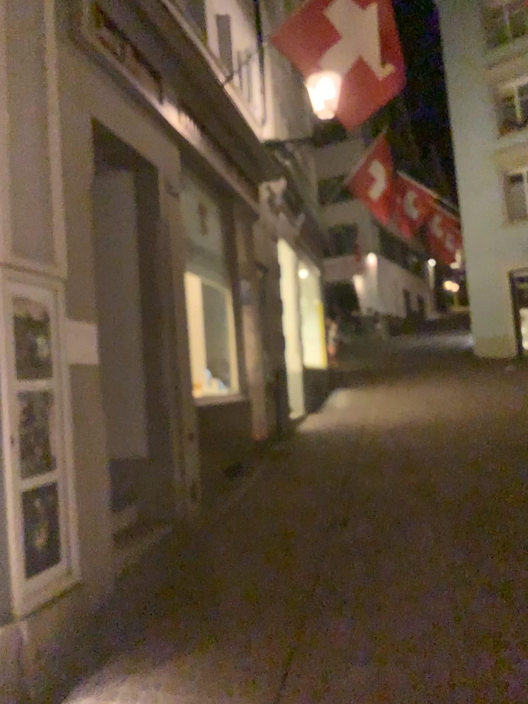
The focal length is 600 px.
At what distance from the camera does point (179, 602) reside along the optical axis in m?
3.56

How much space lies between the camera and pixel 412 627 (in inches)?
122

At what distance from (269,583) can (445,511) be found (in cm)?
172

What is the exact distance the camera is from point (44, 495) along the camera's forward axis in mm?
2982

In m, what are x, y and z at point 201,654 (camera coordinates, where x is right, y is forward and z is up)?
(-0.31, 2.98, -1.55)

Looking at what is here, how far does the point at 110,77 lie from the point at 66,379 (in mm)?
2581

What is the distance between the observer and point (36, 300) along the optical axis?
9.80 ft

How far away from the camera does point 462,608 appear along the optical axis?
324cm

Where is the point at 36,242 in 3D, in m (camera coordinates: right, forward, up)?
(-1.14, 3.00, 0.51)

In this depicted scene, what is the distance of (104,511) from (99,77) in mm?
3025

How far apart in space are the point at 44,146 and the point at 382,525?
354 centimetres

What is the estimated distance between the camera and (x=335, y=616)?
3.28 metres

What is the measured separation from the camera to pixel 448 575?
3646 mm

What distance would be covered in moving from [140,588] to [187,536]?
939 millimetres

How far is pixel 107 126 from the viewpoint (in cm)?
449

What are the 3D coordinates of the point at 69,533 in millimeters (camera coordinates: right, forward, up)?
(-1016, 3129, -991)

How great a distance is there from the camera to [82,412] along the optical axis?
3.41 metres

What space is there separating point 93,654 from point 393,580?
5.82ft
